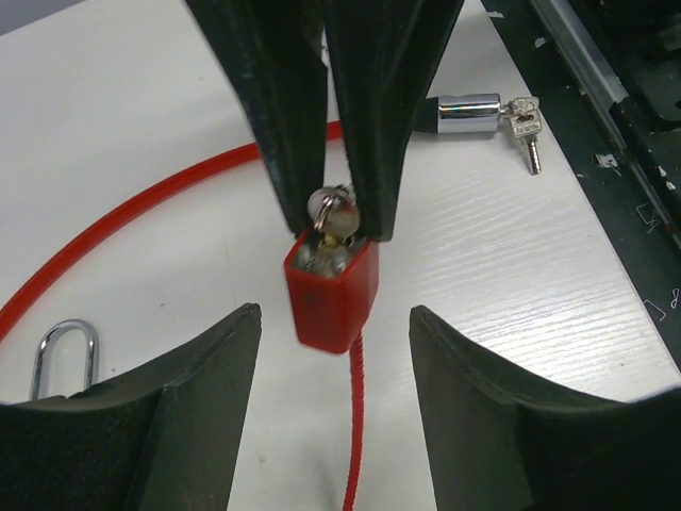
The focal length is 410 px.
camera-to-spot at pixel [155, 296] distance	30.0 cm
the spot at pixel [472, 218] ↔ the spot at pixel [564, 98] distance	12.4 cm
the spot at pixel [254, 454] depth value	24.9 cm
